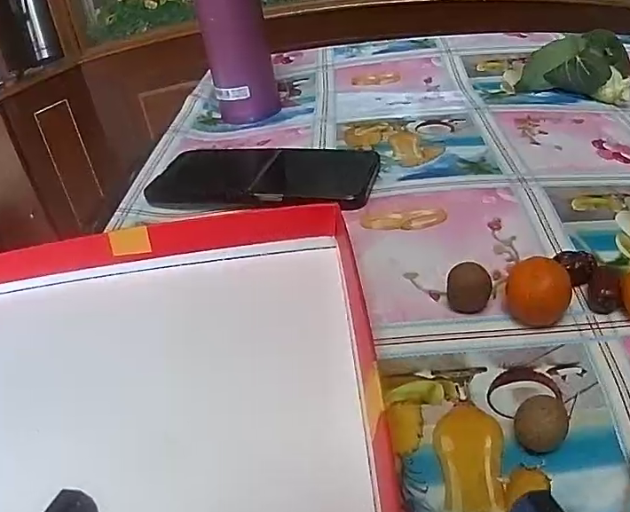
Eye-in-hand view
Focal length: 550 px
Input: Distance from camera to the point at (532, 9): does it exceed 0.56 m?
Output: Yes
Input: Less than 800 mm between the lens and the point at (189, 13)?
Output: No
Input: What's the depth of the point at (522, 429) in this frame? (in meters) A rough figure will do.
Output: Roughly 0.19 m
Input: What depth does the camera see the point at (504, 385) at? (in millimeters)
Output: Roughly 222 mm
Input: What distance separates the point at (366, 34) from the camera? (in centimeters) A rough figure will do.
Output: Roughly 125 cm
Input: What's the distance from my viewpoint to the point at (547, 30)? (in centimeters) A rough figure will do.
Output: Roughly 119 cm
